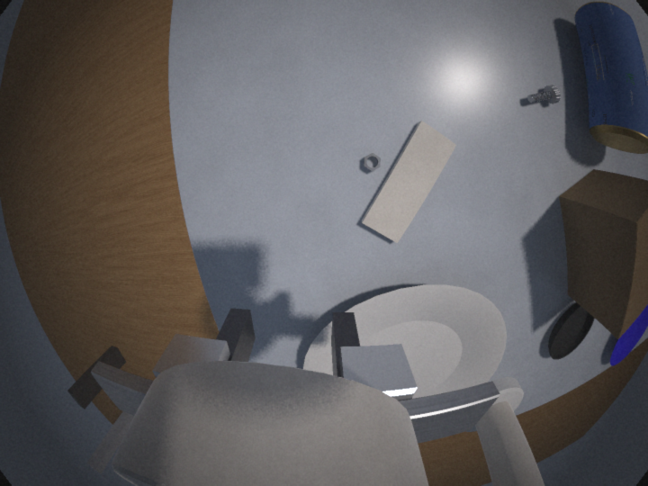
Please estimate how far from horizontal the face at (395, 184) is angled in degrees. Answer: 0
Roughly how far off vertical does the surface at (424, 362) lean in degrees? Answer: 90
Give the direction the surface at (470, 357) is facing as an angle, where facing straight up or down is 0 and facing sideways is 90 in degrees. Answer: 24
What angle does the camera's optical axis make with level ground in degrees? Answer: 70
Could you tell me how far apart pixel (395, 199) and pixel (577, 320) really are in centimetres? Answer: 27
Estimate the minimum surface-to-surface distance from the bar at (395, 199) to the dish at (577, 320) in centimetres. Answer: 21
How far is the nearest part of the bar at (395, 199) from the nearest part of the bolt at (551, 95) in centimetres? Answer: 8
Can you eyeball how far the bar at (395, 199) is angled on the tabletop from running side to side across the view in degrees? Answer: 62
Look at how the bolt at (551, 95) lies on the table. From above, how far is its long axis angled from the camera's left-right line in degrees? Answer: 24
